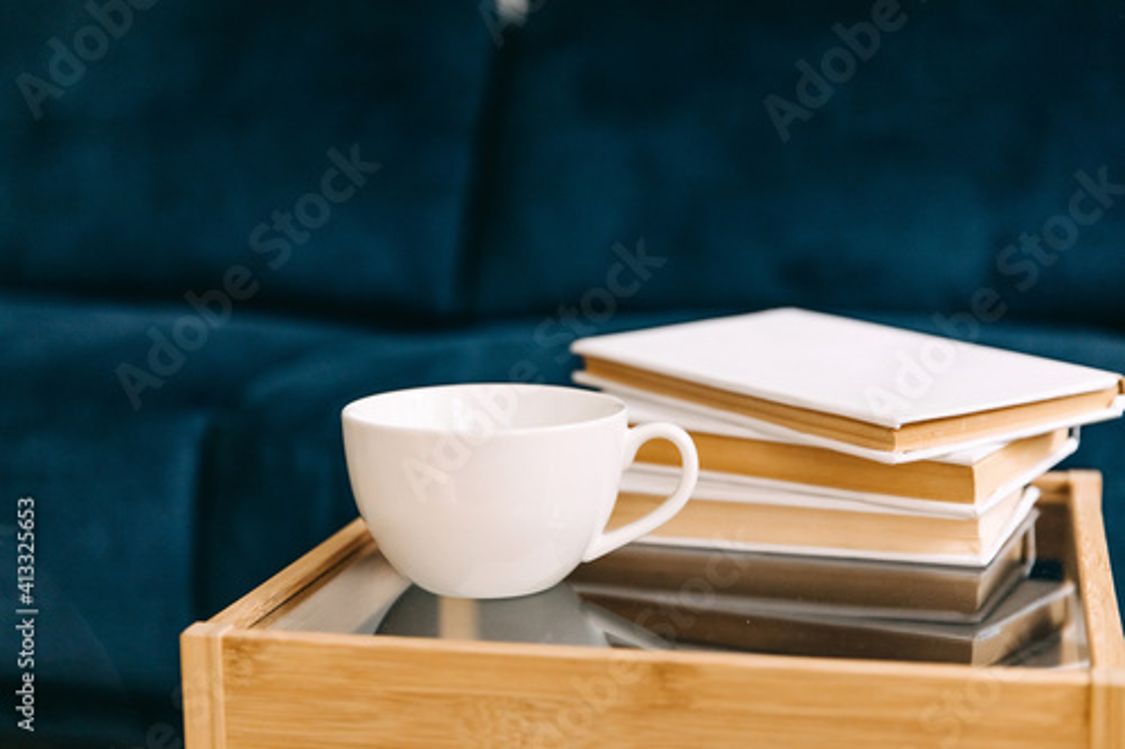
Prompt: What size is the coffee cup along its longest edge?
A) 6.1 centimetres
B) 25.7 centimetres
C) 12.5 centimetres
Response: C

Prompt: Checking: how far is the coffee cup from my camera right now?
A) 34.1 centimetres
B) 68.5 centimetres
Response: B

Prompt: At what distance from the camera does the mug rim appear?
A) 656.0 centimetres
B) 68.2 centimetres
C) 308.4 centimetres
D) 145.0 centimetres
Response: B

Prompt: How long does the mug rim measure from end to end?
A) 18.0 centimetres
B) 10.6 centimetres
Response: B

